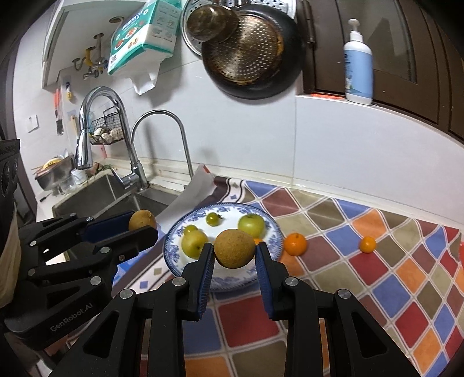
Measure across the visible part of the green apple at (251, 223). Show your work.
Real span: about 5.1 cm
Edges: (241, 217), (265, 232)
Span in the image = sqrt((265 - 241)^2 + (232 - 217)^2) = 28 px
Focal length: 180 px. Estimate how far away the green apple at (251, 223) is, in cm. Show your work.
Distance = focal length * real span / span in the image = 180 * 5.1 / 28 = 32.8 cm
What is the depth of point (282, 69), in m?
0.252
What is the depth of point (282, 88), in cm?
29.2
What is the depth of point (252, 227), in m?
0.305
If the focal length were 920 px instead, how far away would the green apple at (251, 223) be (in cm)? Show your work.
Distance = focal length * real span / span in the image = 920 * 5.1 / 28 = 167.6 cm
